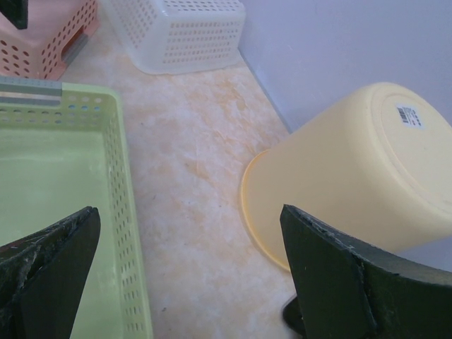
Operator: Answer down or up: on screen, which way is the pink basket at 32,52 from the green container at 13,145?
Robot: up
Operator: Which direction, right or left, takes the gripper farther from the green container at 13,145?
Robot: right
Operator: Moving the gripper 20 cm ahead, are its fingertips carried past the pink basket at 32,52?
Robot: No.
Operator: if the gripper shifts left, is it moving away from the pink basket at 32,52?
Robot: No.
